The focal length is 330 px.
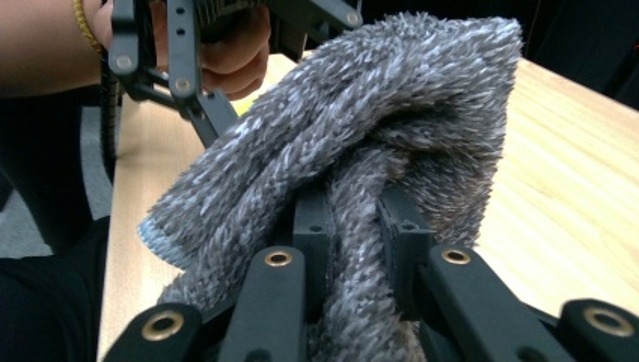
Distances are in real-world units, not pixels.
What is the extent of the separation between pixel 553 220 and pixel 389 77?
265 millimetres

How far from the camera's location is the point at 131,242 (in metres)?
0.23

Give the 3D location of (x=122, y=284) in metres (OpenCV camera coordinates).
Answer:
(-0.125, 0.066, 0.208)

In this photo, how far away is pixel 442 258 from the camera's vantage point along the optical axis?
0.07 m

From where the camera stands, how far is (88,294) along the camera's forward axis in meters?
0.27

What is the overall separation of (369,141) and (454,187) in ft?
0.09

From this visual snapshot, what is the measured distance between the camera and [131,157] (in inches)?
11.85

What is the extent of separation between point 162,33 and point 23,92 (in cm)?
18.3

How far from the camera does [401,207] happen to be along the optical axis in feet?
0.26

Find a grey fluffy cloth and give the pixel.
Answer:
[362, 151]

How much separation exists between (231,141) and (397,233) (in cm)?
4.3

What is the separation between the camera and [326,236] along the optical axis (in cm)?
7.0

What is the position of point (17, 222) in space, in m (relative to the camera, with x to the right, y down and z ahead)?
(-0.911, 0.126, 0.983)

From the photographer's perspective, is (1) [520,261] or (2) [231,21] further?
(1) [520,261]

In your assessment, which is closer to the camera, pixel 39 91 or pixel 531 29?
pixel 39 91

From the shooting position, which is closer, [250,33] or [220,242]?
[220,242]

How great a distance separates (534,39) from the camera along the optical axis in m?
1.15

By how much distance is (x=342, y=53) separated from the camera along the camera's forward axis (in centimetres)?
7.9
